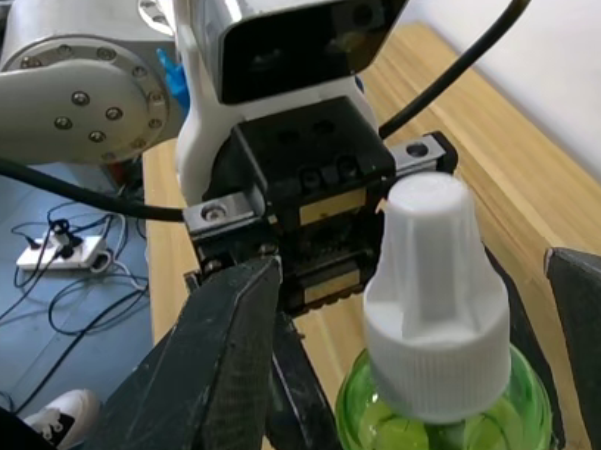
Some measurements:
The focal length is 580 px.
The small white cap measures 2.5 centimetres across.
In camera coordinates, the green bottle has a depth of 10.1 centimetres.
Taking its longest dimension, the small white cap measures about 4.4 centimetres.
